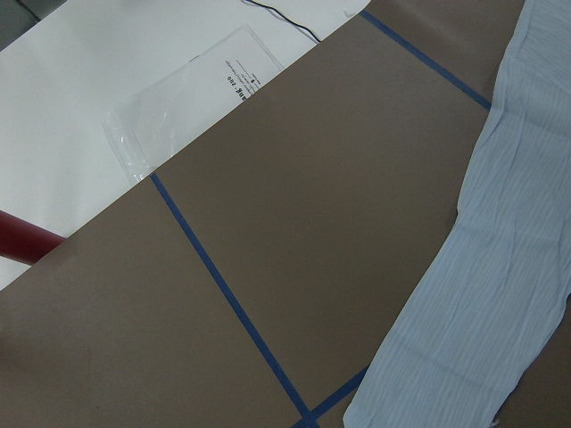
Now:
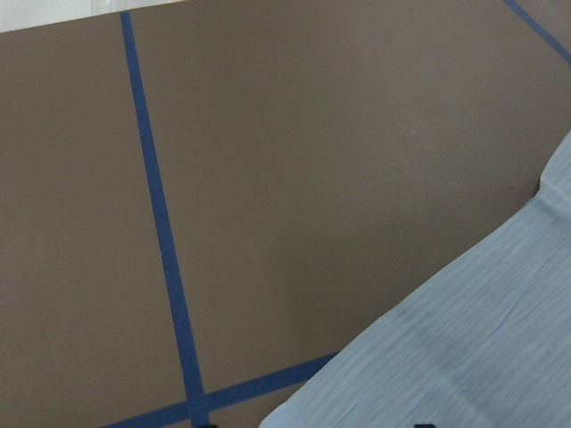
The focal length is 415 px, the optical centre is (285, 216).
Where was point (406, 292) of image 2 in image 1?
[395, 316]
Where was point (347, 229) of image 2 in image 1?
[350, 288]
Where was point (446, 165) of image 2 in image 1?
[396, 218]
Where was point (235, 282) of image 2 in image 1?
[301, 345]
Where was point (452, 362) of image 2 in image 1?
[431, 349]
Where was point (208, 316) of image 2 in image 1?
[294, 370]
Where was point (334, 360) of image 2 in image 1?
[368, 371]
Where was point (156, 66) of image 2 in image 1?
[193, 215]
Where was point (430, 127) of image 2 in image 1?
[379, 192]
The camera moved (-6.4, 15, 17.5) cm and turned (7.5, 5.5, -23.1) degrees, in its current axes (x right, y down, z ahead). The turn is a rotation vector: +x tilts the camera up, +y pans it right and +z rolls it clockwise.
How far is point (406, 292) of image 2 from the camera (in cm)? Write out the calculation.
Same point in image 1: (395, 316)
Lens distortion: small
Without the rotation = (395, 316) rotated by (-7.5, -5.5, 23.1) degrees = (298, 401)
Disparity in y = 401 - 292 = 109 px
Pixels from centre = 401 - 216 = 185 px
Depth = (focal length · move down - pixels from centre · move ahead) / disparity = (415 · 15 - 185 · 17.5) / 109 = (6225 - 3237.5) / 109 = 2987.5 / 109 = 27.4 cm
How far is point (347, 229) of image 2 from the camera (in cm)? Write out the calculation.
Same point in image 1: (350, 288)
Lens distortion: small
Without the rotation = (350, 288) rotated by (-7.5, -5.5, 23.1) degrees = (267, 356)
Disparity in y = 356 - 229 = 127 px
Pixels from centre = 356 - 216 = 140 px
Depth = (focal length · move down - pixels from centre · move ahead) / disparity = (415 · 15 - 140 · 17.5) / 127 = (6225 - 2450) / 127 = 3775 / 127 = 29.7 cm
